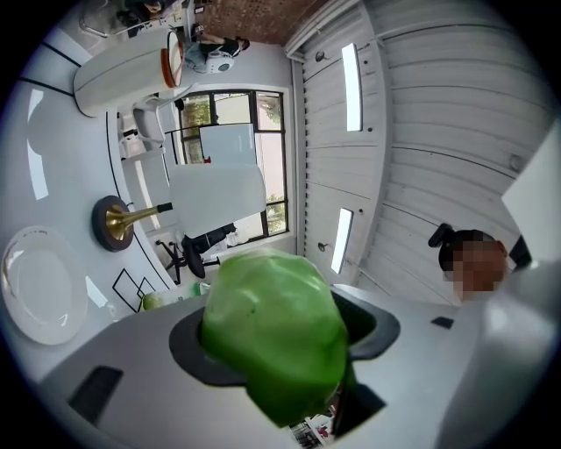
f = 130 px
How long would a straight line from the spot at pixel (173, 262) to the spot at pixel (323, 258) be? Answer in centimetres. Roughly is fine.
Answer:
302 centimetres
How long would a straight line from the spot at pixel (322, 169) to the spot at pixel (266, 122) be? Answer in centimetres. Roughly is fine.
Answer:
163 centimetres
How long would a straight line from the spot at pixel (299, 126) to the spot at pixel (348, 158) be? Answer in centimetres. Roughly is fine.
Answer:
138 centimetres
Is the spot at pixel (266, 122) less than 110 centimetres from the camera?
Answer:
nope
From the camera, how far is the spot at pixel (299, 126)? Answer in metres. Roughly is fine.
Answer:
2.41 metres
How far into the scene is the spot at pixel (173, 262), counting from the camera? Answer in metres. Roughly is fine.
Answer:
1.47 metres
